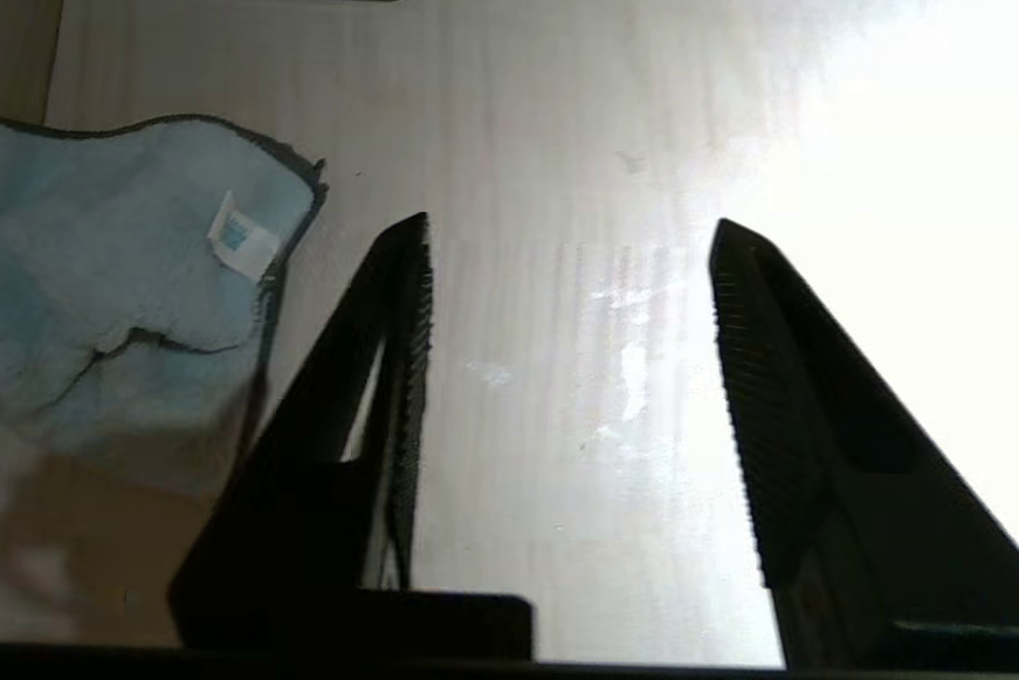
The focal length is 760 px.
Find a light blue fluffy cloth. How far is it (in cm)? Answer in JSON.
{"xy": [108, 327], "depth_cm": 27.0}
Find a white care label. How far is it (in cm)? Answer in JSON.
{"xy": [243, 245], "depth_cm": 30.2}
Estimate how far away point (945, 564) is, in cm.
7.4
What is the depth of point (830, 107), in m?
0.38
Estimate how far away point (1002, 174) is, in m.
0.38
